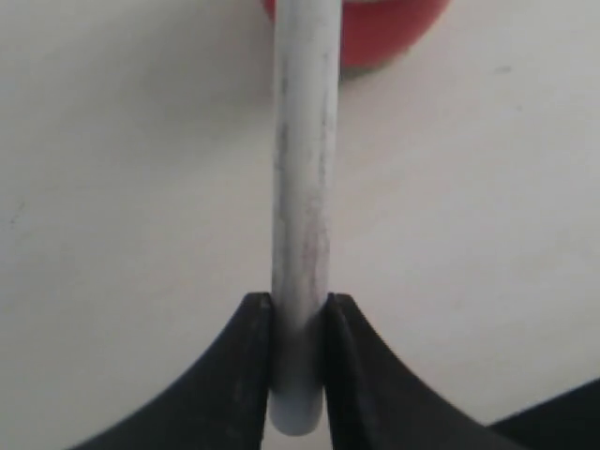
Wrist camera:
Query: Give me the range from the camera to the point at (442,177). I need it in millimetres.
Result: About 329 millimetres.
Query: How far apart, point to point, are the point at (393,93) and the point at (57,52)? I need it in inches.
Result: About 10.9 inches.
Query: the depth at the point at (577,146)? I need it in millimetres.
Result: About 322 millimetres.
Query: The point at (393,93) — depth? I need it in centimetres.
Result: About 34.7 centimetres.
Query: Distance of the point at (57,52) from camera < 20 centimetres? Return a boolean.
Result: False
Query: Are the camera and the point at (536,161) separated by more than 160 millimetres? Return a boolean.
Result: True
